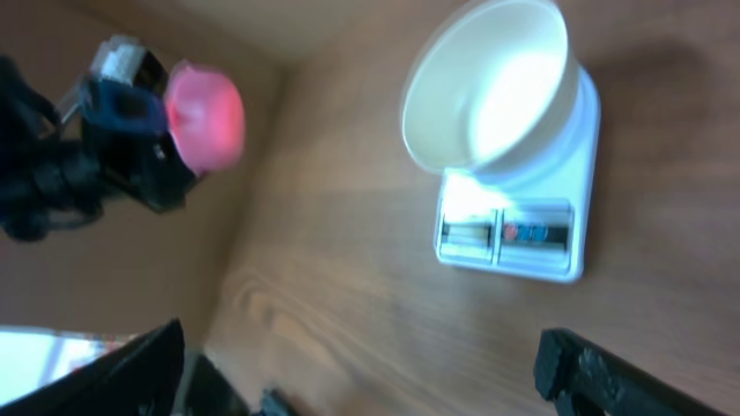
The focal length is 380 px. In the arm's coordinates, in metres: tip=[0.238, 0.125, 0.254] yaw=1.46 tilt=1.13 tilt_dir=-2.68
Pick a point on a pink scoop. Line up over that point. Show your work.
Pink scoop: pixel (201, 96)
Spot straight below the gripper: (664, 367)
Offset right in the picture ≈ -0.157 m
Offset up in the picture ≈ 0.173 m
Picture right, in the arm's axes = (cos(yaw), sin(yaw)) = (cos(1.46), sin(1.46)) = (0.111, 0.994)
Picture up, in the arm's axes = (-sin(yaw), cos(yaw)) = (-0.994, 0.111)
Move = offset right × picture right + offset up × picture up = -0.157 × (0.111, 0.994) + 0.173 × (-0.994, 0.111) = (-0.189, -0.137) m
New position = tip + move = (0.238, 0.125) + (-0.189, -0.137) = (0.049, -0.012) m
Length of the move = √((-0.189)² + (-0.137)²) = 0.233 m
Lined up before moving (within 0.02 m)? 0.233 ≥ 0.02, so no
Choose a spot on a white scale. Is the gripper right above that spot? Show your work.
White scale: pixel (512, 215)
Spot straight below the gripper: (664, 367)
Offset right in the picture ≈ -0.079 m
Offset up in the picture ≈ 0.134 m
Picture right, in the arm's axes = (cos(yaw), sin(yaw)) = (cos(1.46), sin(1.46)) = (0.111, 0.994)
Picture up, in the arm's axes = (-sin(yaw), cos(yaw)) = (-0.994, 0.111)
Move = offset right × picture right + offset up × picture up = -0.079 × (0.111, 0.994) + 0.134 × (-0.994, 0.111) = (-0.142, -0.064) m
New position = tip + move = (0.238, 0.125) + (-0.142, -0.064) = (0.096, 0.061) m
Length of the move = √((-0.142)² + (-0.064)²) = 0.156 m
Lined up (within 0.02 m)? 0.156 ≥ 0.02, so no
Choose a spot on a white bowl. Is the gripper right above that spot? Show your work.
White bowl: pixel (491, 86)
Spot straight below the gripper: (664, 367)
Offset right in the picture ≈ -0.065 m
Offset up in the picture ≈ 0.269 m
Picture right, in the arm's axes = (cos(yaw), sin(yaw)) = (cos(1.46), sin(1.46)) = (0.111, 0.994)
Picture up, in the arm's axes = (-sin(yaw), cos(yaw)) = (-0.994, 0.111)
Move = offset right × picture right + offset up × picture up = -0.065 × (0.111, 0.994) + 0.269 × (-0.994, 0.111) = (-0.275, -0.035) m
New position = tip + move = (0.238, 0.125) + (-0.275, -0.035) = (-0.037, 0.090) m
Length of the move = √((-0.275)² + (-0.035)²) = 0.277 m
Lined up (within 0.02 m)? 0.277 ≥ 0.02, so no
